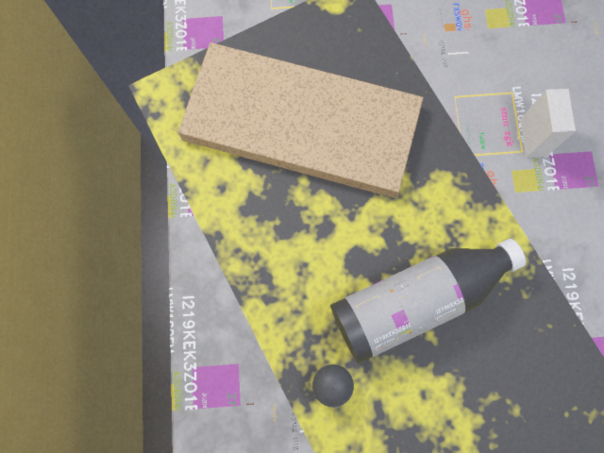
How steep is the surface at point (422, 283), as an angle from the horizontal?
20 degrees
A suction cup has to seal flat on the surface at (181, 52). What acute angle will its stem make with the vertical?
0 degrees
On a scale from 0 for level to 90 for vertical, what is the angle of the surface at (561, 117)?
0 degrees
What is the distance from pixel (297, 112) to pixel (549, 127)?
25 centimetres
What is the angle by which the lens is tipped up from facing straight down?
13 degrees
